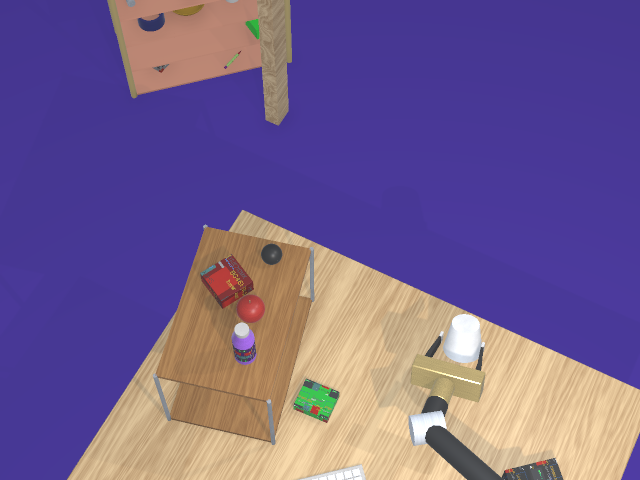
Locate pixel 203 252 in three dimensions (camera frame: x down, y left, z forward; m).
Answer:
(0.028, 0.262, 2.517)

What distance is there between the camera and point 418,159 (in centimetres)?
394.2

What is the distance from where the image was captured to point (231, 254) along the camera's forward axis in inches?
97.21

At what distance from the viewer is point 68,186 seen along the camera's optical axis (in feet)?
12.75

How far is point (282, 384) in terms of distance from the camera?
2625 mm

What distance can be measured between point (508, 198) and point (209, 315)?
1.71 metres

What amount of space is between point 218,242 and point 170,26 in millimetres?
1579

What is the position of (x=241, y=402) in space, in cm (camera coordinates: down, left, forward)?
(37.8, 18.3, 260.3)

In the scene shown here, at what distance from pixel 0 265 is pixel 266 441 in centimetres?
154.7

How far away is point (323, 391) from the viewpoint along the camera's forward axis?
2.60 m

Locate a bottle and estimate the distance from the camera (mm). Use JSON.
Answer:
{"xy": [243, 344], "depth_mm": 2299}

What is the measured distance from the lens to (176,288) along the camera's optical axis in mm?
3689

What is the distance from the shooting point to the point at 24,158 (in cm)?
394.5

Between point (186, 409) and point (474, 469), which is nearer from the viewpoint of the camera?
point (474, 469)

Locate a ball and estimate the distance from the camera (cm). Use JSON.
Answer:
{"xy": [271, 254], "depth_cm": 246.4}

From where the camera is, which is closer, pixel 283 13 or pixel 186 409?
pixel 186 409

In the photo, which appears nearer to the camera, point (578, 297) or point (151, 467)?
point (151, 467)

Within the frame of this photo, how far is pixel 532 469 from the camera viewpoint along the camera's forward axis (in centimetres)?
245.1

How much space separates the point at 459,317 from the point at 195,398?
0.65 meters
